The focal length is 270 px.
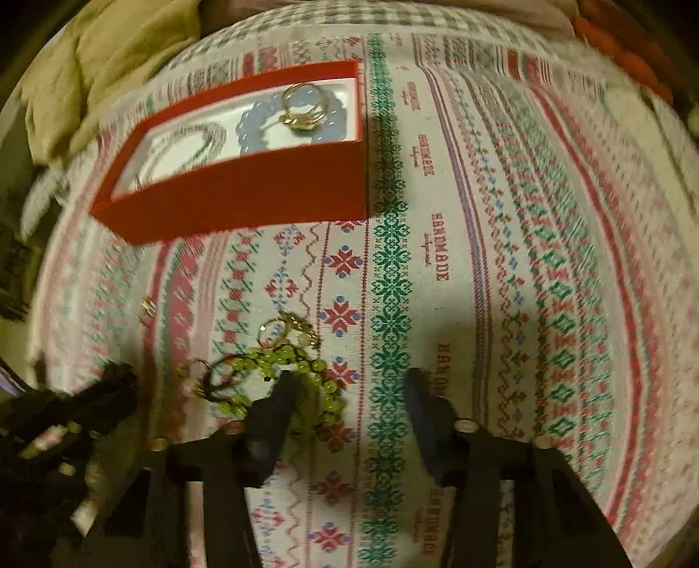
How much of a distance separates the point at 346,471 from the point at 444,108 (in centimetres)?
24.5

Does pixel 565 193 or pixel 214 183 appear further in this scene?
pixel 565 193

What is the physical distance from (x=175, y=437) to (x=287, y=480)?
7.1 centimetres

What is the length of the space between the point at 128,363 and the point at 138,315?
0.111ft

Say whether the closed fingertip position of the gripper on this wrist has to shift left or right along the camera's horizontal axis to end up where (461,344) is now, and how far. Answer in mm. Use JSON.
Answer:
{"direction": "right", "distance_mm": 49}

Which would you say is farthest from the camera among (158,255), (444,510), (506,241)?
(158,255)

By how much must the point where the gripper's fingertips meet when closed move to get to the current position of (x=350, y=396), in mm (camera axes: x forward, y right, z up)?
(-12, -1, -3)

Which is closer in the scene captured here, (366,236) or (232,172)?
(232,172)

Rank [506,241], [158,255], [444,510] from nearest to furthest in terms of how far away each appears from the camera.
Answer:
[444,510]
[506,241]
[158,255]

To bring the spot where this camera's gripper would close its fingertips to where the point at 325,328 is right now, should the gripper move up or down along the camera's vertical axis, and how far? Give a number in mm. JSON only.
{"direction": "up", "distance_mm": 27}

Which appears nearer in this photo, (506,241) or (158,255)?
(506,241)

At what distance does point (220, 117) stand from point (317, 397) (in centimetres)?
18.7

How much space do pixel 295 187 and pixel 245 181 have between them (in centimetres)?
2.4

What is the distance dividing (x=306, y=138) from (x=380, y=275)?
0.082 m

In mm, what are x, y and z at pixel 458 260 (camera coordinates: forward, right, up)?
(125, 54, 23)

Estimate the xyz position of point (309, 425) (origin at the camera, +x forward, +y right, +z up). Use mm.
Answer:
(116, -19, -55)

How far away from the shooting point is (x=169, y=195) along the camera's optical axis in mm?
108

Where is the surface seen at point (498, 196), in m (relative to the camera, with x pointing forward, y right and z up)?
(0.132, 0.087, 0.066)

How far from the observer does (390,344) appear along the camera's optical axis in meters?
0.119

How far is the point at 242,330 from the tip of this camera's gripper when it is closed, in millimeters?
62

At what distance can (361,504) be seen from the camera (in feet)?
0.334

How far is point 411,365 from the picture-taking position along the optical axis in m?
0.115

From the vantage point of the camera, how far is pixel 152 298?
0.462 feet

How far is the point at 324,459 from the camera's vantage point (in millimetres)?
111

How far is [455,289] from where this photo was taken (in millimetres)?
121

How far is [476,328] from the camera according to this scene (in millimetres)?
115

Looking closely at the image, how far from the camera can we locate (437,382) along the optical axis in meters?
0.112
